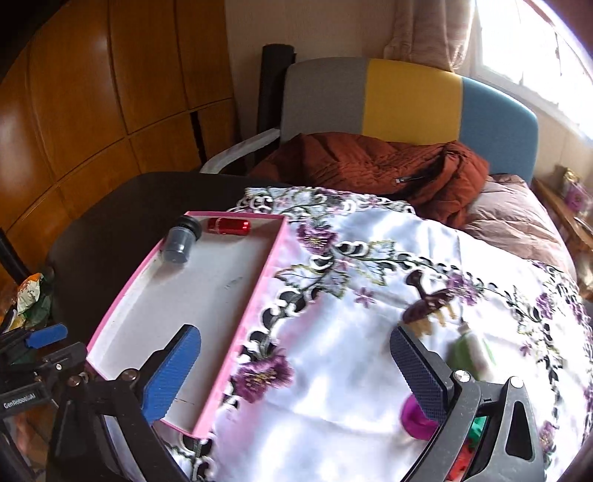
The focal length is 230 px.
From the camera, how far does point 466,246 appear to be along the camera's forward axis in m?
0.306

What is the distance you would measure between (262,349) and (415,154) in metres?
0.652

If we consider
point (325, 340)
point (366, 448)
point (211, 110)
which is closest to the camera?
point (366, 448)

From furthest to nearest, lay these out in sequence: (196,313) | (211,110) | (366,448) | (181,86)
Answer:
(211,110) > (181,86) > (196,313) > (366,448)

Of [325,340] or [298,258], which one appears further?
[298,258]

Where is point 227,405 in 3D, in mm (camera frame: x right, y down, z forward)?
(-65, 141, 181)

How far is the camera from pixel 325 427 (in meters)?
0.157

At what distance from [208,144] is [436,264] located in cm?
126.2

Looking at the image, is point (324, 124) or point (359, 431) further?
point (324, 124)

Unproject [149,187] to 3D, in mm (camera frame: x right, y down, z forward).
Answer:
(-445, -219, 569)

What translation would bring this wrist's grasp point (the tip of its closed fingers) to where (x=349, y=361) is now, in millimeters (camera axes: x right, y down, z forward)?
(52, 63, 73)

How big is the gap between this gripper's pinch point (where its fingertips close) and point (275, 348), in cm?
11.2

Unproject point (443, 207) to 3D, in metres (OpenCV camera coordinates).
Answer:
(0.373, -0.130, 0.473)

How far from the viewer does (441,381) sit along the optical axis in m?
0.060

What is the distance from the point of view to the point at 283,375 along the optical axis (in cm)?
19.5

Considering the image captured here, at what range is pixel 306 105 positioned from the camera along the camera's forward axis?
2.610ft

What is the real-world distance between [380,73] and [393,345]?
0.923 metres

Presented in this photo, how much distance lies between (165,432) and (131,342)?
0.408 feet

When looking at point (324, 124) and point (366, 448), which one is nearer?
point (366, 448)

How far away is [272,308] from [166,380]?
7.24 inches

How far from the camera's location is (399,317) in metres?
0.232

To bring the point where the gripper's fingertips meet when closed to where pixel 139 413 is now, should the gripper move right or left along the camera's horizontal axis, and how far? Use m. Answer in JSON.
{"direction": "left", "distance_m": 0.048}

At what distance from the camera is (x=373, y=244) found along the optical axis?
0.315 m

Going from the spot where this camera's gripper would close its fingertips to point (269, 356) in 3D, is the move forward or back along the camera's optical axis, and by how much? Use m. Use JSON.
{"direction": "forward", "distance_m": 0.088}

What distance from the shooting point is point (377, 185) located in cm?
52.7

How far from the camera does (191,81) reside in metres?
0.837

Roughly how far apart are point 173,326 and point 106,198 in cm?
70.3
